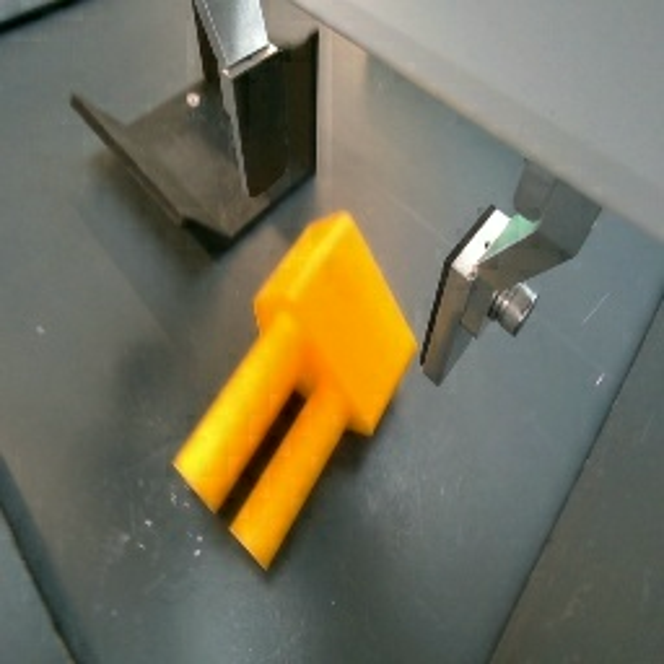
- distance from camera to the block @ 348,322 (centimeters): 16.9
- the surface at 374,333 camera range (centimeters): 17.7
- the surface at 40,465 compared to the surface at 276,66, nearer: surface at 276,66
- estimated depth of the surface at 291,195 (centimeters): 27.5
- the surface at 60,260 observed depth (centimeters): 24.4
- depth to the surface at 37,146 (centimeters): 28.9
